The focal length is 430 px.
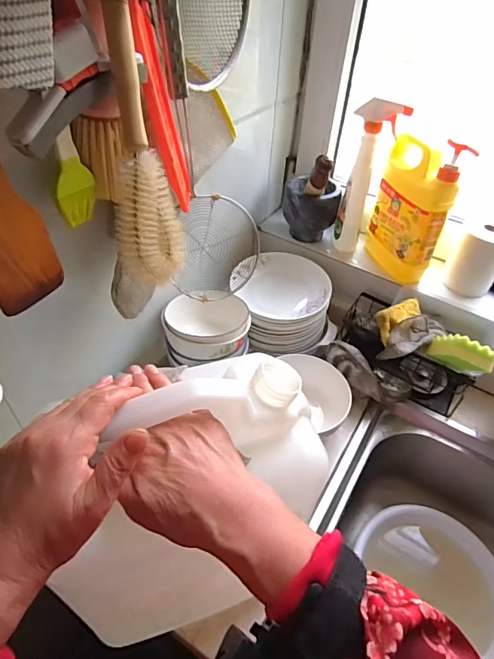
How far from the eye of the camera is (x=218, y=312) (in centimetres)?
69.5

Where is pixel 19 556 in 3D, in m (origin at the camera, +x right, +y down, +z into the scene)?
(-0.133, 0.133, 0.258)

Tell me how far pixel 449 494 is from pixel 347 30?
0.824 meters

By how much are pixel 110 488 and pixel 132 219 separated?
224 millimetres

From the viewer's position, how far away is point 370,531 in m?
0.702

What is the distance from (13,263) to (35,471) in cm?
19.0

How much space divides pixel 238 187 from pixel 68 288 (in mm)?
352

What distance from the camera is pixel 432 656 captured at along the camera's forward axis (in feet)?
0.787

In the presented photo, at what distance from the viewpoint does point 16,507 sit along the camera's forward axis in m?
0.268

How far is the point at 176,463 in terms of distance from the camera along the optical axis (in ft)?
0.967

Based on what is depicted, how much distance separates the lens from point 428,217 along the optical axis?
66.0cm

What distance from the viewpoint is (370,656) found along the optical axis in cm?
22.8

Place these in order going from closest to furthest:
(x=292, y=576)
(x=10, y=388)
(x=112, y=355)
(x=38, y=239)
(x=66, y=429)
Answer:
(x=292, y=576), (x=66, y=429), (x=38, y=239), (x=10, y=388), (x=112, y=355)

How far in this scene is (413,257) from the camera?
70.9 cm

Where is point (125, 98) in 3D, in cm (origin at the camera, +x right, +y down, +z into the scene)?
(-9.9, -18.9, 35.0)

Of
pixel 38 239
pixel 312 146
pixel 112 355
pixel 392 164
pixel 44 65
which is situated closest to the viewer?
pixel 44 65

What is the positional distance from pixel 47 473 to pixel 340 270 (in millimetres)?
639

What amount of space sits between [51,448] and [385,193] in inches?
25.88

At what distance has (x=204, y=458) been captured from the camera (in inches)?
11.84

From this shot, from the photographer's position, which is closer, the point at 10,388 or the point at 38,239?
the point at 38,239

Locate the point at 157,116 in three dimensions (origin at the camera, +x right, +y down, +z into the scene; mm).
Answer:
(-85, -205, 410)

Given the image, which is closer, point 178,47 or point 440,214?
point 178,47

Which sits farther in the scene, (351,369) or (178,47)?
(351,369)
